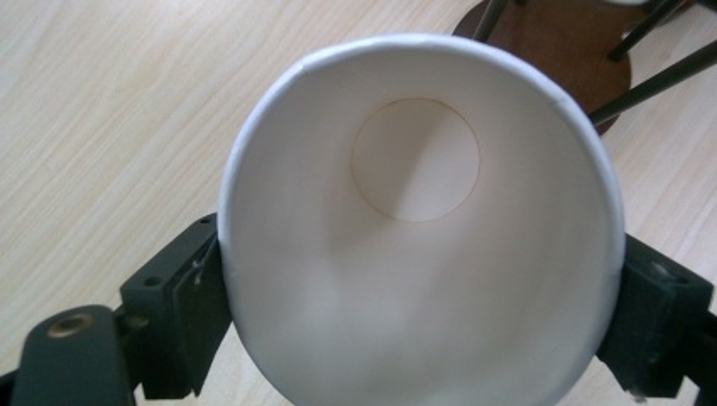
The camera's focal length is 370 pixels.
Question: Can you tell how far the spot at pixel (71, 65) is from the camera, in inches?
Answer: ~9.5 in

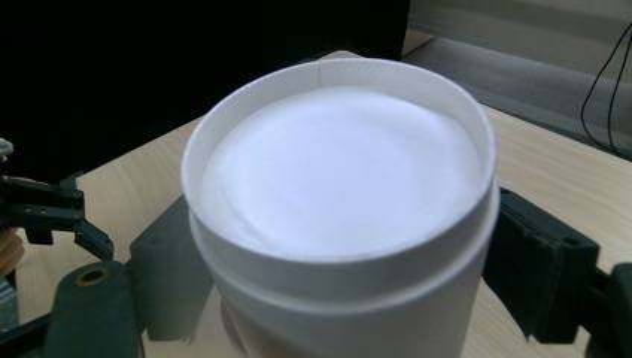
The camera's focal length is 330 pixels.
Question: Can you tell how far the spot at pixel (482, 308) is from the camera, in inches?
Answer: ~10.8 in

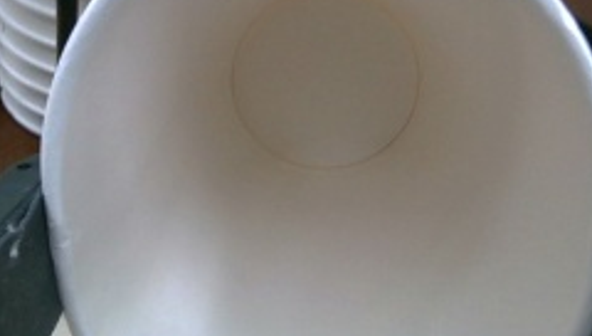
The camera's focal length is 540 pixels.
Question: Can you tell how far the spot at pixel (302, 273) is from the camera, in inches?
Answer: ~4.4 in

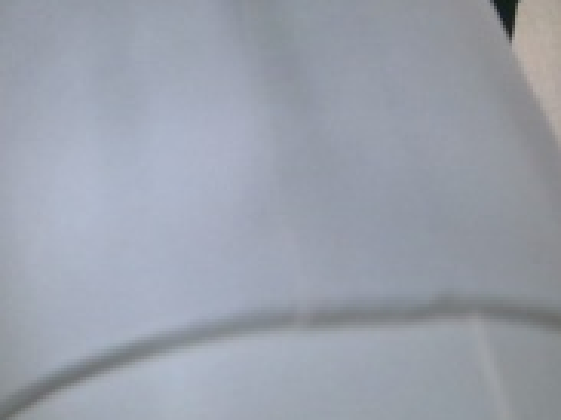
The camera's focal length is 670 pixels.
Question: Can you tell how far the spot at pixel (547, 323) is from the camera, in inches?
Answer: ~1.9 in

